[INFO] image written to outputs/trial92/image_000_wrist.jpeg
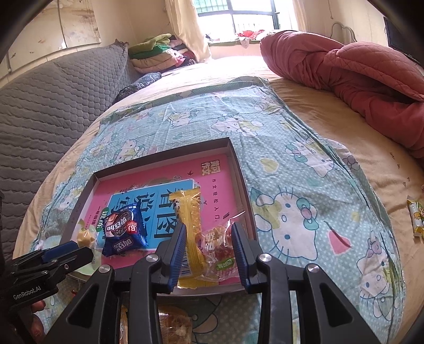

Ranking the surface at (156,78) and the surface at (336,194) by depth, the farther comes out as the surface at (156,78).
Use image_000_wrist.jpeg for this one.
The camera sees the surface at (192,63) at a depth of 143.6 cm.
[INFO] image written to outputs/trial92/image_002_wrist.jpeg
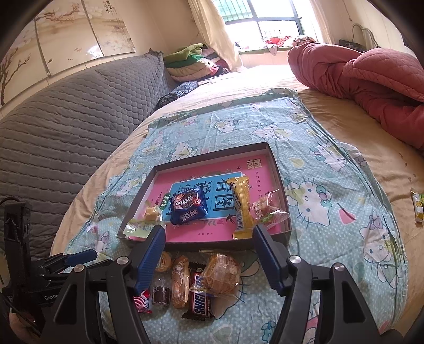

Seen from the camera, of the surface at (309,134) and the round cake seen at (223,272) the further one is the surface at (309,134).
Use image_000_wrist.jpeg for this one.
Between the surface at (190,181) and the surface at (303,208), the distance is 16.9 cm.
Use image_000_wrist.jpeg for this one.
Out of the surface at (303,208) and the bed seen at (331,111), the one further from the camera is the bed seen at (331,111).
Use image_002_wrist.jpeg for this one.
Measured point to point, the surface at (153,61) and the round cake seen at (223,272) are 185.6 cm apart.
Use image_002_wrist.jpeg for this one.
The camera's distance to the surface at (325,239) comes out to 17.7 cm.
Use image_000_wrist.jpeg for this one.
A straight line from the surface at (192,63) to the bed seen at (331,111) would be 167.5 cm long.
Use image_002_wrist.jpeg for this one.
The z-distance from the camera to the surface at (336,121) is 36.2 cm.
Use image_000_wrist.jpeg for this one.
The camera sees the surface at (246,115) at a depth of 37.6 cm.
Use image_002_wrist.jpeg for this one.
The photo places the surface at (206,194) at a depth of 32.3 cm.
